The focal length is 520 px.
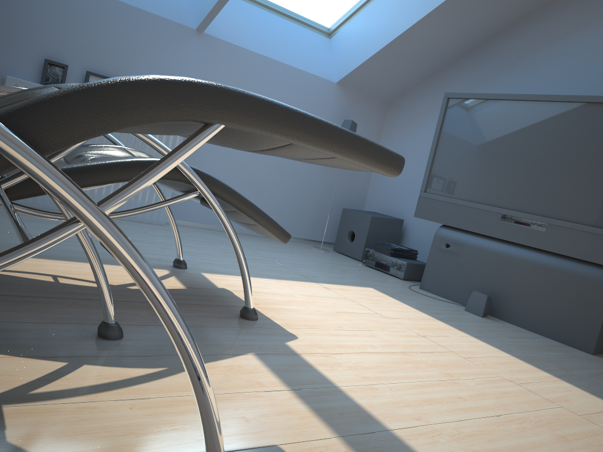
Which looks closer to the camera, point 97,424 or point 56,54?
point 97,424

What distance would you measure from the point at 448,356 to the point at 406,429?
872 millimetres

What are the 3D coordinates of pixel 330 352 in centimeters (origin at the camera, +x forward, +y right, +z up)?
(189, 11, -46)

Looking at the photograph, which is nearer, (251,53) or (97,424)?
(97,424)

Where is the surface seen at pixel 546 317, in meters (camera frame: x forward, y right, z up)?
(3.09, 1.45, -0.54)

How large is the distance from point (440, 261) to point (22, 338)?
2.87 m

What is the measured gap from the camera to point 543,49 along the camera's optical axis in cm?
389

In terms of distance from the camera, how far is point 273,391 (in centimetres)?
144

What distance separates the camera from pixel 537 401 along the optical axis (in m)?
1.87

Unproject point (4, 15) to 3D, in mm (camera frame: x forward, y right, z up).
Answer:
(3275, -1863, 1320)

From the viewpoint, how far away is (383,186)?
507 centimetres

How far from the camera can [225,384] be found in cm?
142

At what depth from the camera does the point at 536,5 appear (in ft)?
12.9

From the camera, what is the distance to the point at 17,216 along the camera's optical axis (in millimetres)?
924

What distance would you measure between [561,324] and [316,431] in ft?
7.51

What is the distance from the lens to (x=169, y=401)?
1.25 metres

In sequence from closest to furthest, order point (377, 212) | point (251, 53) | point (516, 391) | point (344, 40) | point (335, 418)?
point (335, 418), point (516, 391), point (251, 53), point (344, 40), point (377, 212)

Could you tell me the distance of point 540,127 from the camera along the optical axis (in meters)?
3.30

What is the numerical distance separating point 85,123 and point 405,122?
448 centimetres

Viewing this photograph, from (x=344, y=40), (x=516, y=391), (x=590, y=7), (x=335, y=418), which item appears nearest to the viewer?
(x=335, y=418)

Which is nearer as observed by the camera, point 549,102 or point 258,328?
point 258,328

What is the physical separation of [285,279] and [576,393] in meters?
1.56

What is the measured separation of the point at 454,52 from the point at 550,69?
2.84 feet
